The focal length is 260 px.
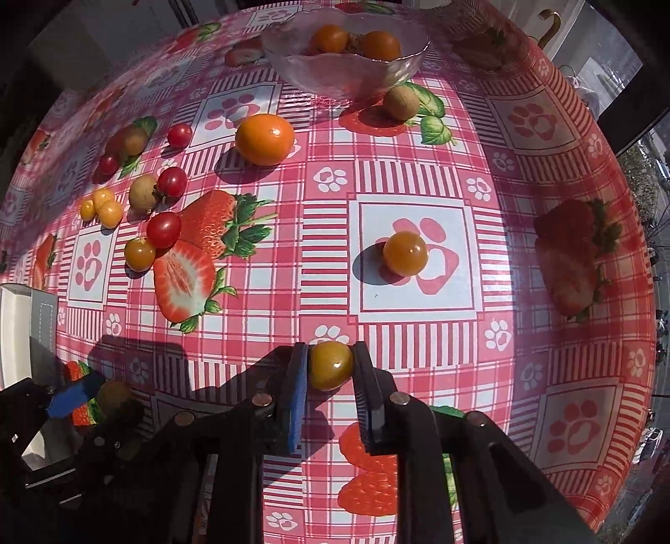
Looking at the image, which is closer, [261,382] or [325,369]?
[325,369]

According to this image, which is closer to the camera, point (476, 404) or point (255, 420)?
point (255, 420)

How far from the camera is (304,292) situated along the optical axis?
0.447 feet

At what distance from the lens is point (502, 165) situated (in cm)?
14.4

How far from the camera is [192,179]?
0.15 meters

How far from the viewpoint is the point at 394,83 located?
132 mm

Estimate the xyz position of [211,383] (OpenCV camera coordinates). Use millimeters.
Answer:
(-67, 56, 130)

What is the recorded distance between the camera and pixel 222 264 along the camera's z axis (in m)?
0.14

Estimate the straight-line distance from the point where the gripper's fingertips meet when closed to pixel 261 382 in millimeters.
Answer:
40

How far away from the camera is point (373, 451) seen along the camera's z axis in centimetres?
6.6

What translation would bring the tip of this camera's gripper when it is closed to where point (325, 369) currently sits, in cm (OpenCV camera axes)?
(-0.3, 0.0, -2.1)

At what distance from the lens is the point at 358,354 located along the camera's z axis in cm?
10.9

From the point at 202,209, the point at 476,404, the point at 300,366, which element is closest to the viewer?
the point at 300,366

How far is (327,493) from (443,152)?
23.2 centimetres

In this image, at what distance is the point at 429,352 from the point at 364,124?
0.15m

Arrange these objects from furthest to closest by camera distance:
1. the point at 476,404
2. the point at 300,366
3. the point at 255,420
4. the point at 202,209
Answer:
the point at 202,209, the point at 476,404, the point at 300,366, the point at 255,420

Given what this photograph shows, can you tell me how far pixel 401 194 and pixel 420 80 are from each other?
13.4 centimetres

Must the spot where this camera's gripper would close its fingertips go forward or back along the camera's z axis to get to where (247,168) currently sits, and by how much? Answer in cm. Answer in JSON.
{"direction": "forward", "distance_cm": 2.3}

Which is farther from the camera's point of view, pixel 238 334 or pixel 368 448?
pixel 238 334

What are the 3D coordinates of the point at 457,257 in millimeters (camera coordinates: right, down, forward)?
(75, -16, 135)

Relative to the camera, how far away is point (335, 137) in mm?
153

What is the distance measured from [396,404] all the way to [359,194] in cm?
11.6

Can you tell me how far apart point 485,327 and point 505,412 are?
59 millimetres

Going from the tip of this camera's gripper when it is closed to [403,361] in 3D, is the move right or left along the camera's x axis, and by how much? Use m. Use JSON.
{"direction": "right", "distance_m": 0.038}

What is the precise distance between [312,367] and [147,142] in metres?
0.23

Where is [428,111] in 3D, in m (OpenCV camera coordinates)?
(0.077, -0.136, 0.156)

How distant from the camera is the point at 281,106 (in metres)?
0.16
